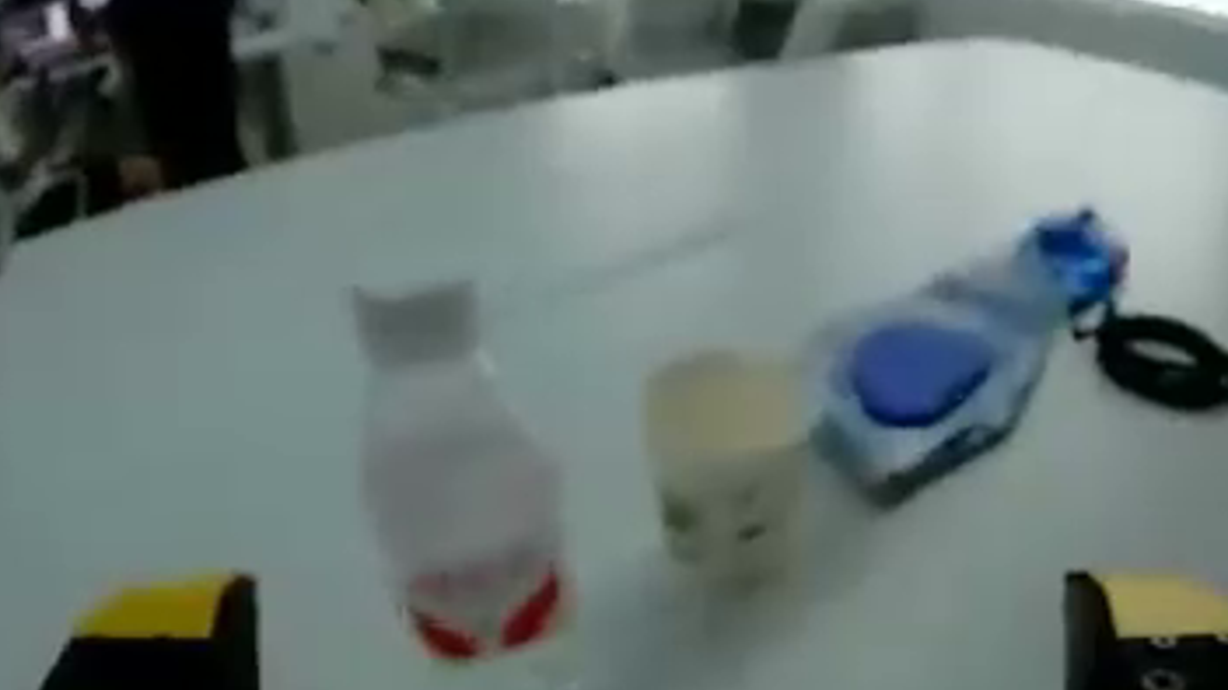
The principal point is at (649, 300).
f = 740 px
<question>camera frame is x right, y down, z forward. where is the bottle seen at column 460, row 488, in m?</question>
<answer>-0.048, 0.054, 0.172</answer>
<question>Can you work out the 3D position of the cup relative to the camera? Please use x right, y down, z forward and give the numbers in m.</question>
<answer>0.026, 0.055, 0.279</answer>
